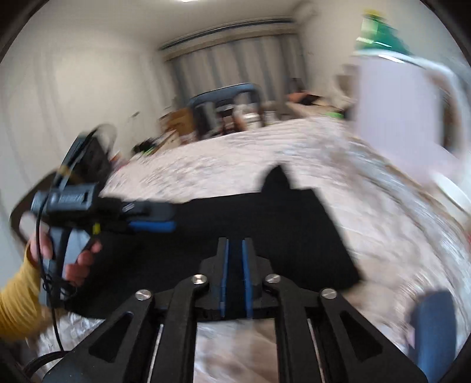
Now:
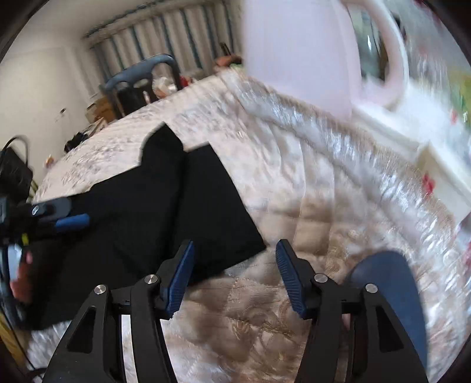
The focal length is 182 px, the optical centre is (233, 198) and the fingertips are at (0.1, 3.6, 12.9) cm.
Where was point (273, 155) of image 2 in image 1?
[370, 209]
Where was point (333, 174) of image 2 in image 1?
[417, 234]
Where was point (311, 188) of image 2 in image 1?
[400, 243]
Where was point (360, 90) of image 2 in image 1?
[439, 160]
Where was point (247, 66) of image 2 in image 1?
[355, 126]
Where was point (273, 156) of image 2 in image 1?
[370, 210]
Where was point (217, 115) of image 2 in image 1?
[317, 162]
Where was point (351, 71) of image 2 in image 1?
[433, 142]
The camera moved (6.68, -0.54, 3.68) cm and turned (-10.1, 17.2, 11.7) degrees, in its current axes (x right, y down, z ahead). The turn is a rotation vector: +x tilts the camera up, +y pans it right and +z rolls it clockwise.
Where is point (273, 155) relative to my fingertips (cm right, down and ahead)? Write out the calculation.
Same point in image 1: (370, 209)
Lens distortion: too large to triangulate
Depth by eye ≈ 18.4 cm
Right of the camera ≈ 4.1 cm
Down from the camera ≈ -4.5 cm
From the fingertips = (right, down, depth) - fingertips = (4.1, -4.5, 18.4) - (0.1, 3.6, 12.9) = (4.0, -8.1, 5.5) cm
Between the fingers? no
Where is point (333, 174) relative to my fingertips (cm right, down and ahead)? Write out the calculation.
Same point in image 1: (417, 234)
Lens distortion: too large to triangulate
Depth by eye ≈ 13.3 cm
Right of the camera ≈ 8.2 cm
Down from the camera ≈ -2.0 cm
From the fingertips = (right, down, depth) - fingertips = (8.2, -2.0, 13.3) - (0.1, 3.6, 12.9) = (8.1, -5.6, 0.4) cm
Between the fingers? no
